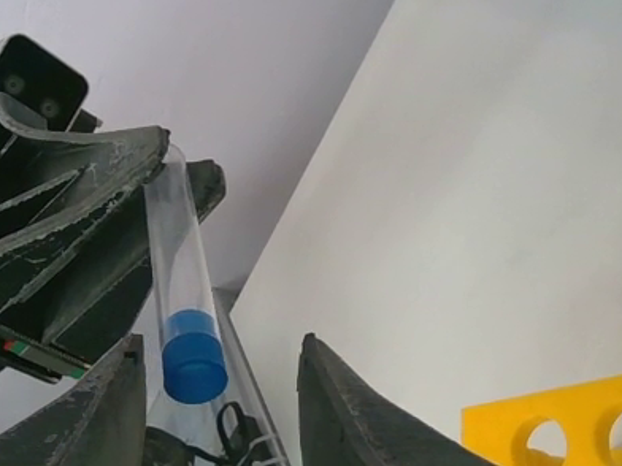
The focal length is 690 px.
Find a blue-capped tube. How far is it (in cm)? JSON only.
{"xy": [188, 328], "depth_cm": 13.9}
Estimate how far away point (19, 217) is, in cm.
20.8
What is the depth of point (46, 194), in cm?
20.4
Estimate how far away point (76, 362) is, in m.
0.23
